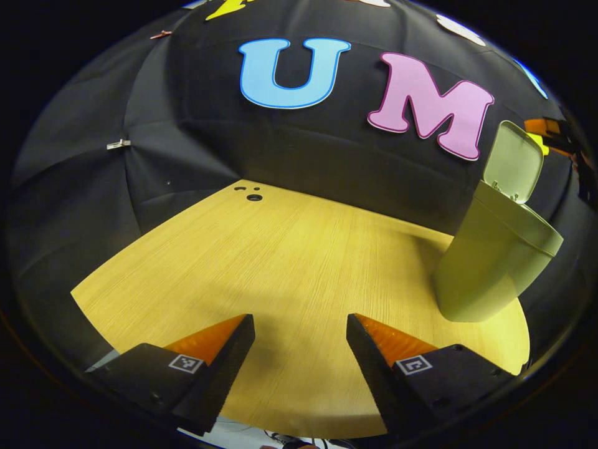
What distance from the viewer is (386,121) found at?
439 millimetres

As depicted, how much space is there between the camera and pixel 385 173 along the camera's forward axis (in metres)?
0.55

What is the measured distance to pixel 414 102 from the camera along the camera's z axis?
1.230ft

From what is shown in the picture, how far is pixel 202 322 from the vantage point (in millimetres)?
255

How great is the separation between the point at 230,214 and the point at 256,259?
218 millimetres

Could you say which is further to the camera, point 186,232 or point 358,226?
point 358,226

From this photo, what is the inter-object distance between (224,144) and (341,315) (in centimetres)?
68.7

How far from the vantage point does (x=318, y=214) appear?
0.62m

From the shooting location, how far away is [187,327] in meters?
0.24

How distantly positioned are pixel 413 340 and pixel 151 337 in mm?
344

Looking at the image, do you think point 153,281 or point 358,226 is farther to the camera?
point 358,226

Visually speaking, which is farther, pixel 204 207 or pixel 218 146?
pixel 218 146

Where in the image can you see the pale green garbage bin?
[491,261]

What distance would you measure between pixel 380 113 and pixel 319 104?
16.9cm

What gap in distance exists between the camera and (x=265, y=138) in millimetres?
580

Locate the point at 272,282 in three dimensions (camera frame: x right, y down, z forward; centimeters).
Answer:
(-5.0, 12.4, 36.1)

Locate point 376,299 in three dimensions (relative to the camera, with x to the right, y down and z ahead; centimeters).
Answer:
(15.5, 16.7, 35.0)

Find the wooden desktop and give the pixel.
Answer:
(286,261)

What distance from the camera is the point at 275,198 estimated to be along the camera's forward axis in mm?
678
